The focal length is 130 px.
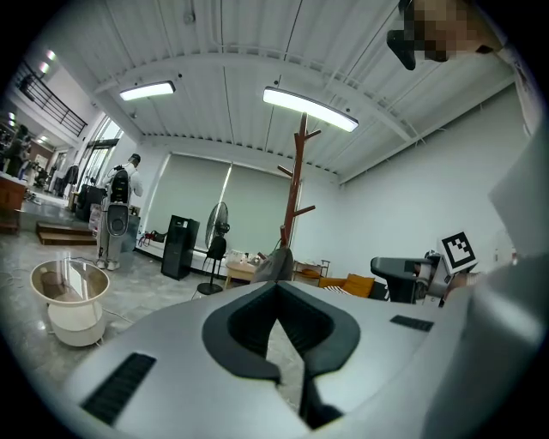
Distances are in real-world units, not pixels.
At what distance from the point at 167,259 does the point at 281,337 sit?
6.731 ft

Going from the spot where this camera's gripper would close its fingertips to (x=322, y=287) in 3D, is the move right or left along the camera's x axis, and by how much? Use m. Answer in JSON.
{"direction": "right", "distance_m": 0.803}

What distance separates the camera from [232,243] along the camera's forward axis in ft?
8.947

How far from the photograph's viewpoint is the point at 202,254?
7.819ft

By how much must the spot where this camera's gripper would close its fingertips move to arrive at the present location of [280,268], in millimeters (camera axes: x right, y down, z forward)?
(11, 99, 275)

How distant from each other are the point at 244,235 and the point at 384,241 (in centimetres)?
264.7

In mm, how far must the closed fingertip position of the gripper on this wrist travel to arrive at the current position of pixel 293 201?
418

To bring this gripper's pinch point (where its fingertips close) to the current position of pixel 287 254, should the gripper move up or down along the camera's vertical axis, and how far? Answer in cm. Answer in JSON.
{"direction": "down", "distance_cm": 6.1}

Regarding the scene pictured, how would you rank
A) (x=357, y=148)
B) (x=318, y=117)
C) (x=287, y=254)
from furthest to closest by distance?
1. (x=357, y=148)
2. (x=318, y=117)
3. (x=287, y=254)

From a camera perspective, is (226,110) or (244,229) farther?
(244,229)

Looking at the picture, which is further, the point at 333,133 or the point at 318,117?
the point at 333,133

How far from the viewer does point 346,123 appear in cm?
123.2

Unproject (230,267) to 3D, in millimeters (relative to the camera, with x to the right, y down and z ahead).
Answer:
(-711, 774, 1937)

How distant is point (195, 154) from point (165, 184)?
1031mm

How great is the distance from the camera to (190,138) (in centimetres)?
251.0

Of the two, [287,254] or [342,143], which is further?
[342,143]

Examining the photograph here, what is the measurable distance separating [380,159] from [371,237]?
1368 mm

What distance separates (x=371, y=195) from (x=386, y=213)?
0.512 metres

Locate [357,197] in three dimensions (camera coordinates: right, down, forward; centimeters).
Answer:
(177.9, -47.6, 250.6)

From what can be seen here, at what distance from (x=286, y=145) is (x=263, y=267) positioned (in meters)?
2.638

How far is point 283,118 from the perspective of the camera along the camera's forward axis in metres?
1.781

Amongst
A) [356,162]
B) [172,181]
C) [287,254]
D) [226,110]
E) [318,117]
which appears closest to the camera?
[287,254]

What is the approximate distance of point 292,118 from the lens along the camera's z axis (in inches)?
68.87

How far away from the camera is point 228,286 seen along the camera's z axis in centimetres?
210.3

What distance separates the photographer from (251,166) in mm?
2862

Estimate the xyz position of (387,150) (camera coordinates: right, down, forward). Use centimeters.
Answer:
(185.4, -114.5, 158.6)

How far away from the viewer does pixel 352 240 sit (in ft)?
7.784
